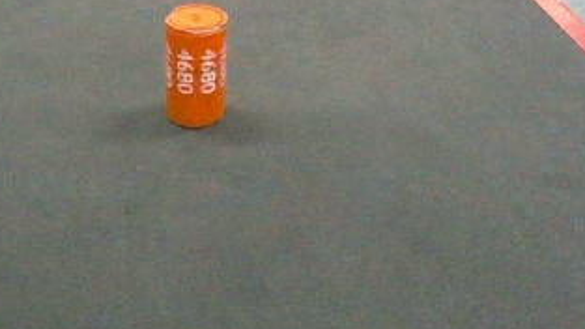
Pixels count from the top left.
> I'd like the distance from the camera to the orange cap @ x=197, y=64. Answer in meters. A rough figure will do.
0.53 m
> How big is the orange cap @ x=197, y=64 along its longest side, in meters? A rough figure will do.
0.09 m
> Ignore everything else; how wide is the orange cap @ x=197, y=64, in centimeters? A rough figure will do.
4 cm
